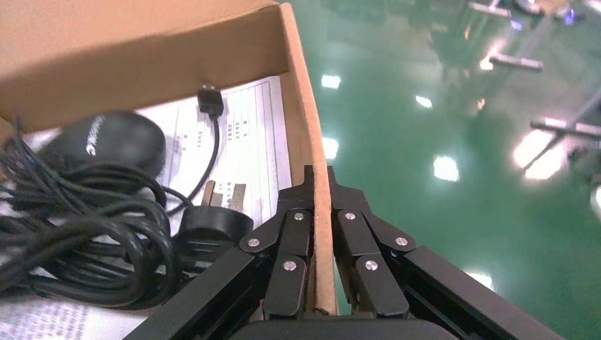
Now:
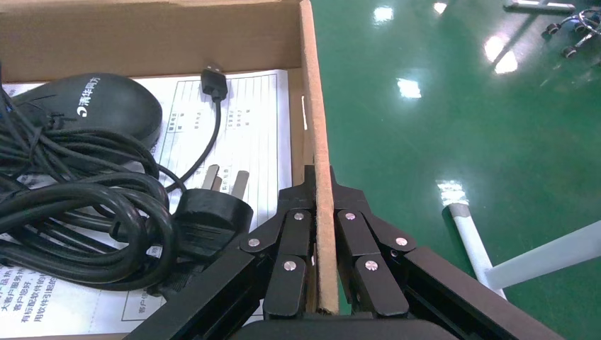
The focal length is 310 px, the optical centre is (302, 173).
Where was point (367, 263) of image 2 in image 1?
on the gripper
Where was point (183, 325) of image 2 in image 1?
on the gripper
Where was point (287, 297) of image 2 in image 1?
on the gripper
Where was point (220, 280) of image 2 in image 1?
on the gripper
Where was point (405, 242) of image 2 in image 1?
on the gripper
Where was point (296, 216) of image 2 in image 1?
on the gripper
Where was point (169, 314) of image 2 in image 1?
on the gripper
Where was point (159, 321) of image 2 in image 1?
on the gripper
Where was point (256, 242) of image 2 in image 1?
on the gripper
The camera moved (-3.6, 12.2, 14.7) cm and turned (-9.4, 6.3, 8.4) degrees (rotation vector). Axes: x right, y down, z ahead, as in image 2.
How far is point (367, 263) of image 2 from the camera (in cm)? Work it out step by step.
Same point in image 1: it moves with the camera, so can't triangulate
Depth by eye ~ 8.6 cm
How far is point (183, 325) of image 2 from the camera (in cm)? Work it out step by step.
Same point in image 1: it moves with the camera, so can't triangulate
Depth by eye ~ 6.9 cm
